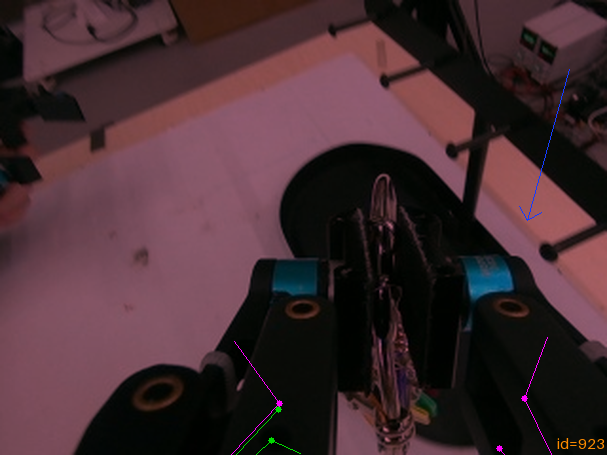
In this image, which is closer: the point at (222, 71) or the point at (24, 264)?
The point at (24, 264), it seems.
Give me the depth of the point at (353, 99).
About 51.2 centimetres.
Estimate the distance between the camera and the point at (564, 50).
Somewhere near 127.2 centimetres.
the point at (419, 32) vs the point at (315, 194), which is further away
The point at (315, 194).
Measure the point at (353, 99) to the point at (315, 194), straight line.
Just about 15.4 centimetres.
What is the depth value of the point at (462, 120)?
The point at (462, 120) sits about 46.2 centimetres away.
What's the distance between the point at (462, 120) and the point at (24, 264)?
I get 51.2 centimetres.
